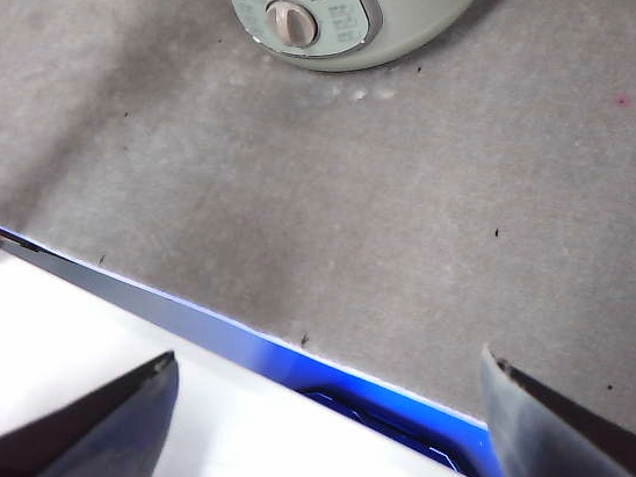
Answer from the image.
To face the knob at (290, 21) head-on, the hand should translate 3.4 centimeters left and 9.8 centimeters up.
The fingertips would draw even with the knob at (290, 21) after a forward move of 31.2 centimeters.
